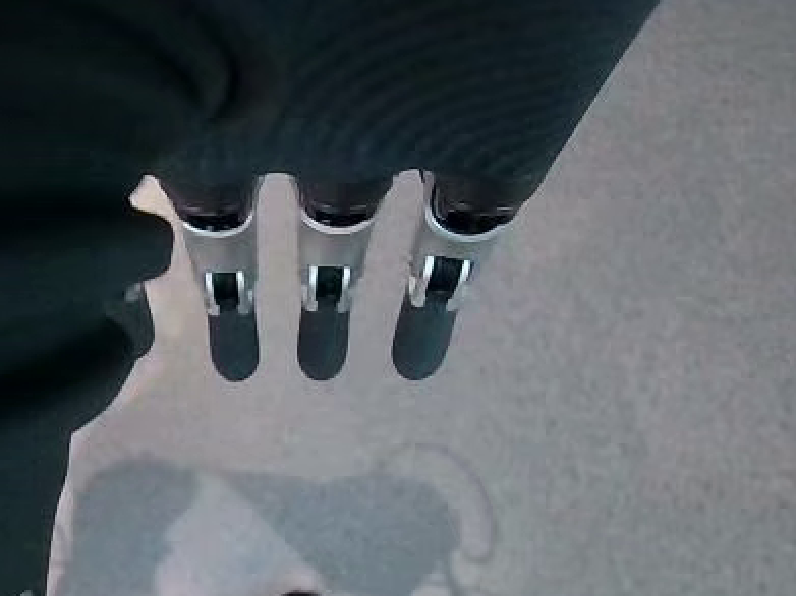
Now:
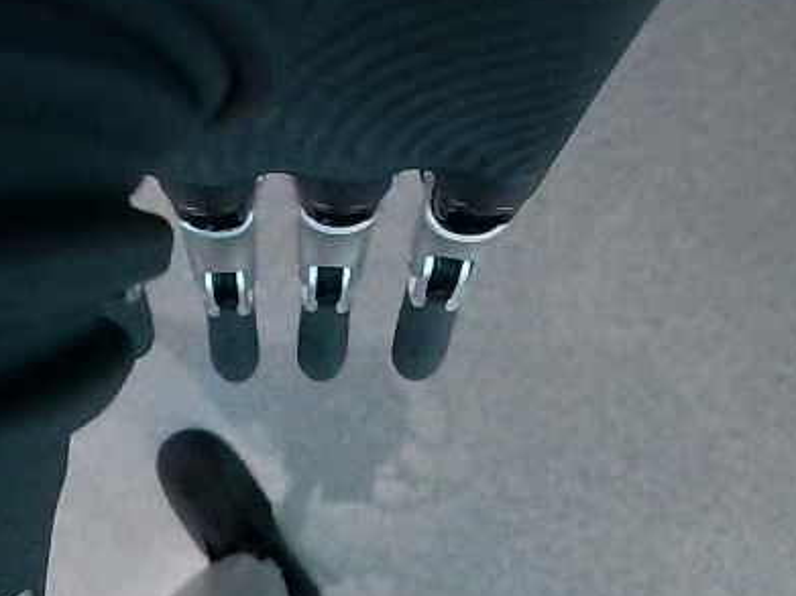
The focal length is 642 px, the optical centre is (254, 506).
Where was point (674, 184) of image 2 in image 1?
[791, 342]
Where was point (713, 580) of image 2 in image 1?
out of view
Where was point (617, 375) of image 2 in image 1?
[760, 535]
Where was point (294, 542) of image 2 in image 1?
out of view
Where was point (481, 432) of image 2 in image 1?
out of view
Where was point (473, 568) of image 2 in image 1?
out of view
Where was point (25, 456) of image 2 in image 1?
on the gripper
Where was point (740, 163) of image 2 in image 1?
out of view
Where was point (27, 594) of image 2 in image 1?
on the gripper
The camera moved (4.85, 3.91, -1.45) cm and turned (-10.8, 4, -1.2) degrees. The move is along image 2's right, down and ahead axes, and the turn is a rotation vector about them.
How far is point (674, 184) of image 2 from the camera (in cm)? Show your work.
In image 1: (791, 342)
Lens distortion: small
Without the rotation = (791, 342) rotated by (10.8, -4, 1.2) degrees = (755, 230)
Disparity in x = 755 - 674 = 81 px
Pixels from centre = 755 - 254 = 501 px
Depth = (focal length * move right - pixels from centre * move ahead) / disparity = (642 * 4.85 - 501 * (-1.45)) / 81 = (3113.7 - (-726.45)) / 81 = 3840.15 / 81 = 47.4 cm
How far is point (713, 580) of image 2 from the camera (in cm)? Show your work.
In image 1: out of view, so can't triangulate
Depth: about 49.2 cm
